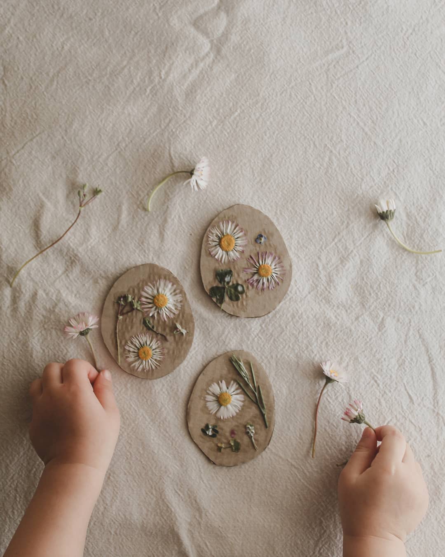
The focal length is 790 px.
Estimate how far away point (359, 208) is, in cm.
46.7
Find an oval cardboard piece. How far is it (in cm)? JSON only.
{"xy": [136, 327], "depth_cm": 45.0}
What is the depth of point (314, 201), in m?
0.465
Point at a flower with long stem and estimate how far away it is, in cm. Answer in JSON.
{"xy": [82, 206], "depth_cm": 45.3}
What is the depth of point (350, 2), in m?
0.473
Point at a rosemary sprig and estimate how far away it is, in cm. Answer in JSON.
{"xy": [250, 386], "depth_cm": 45.4}
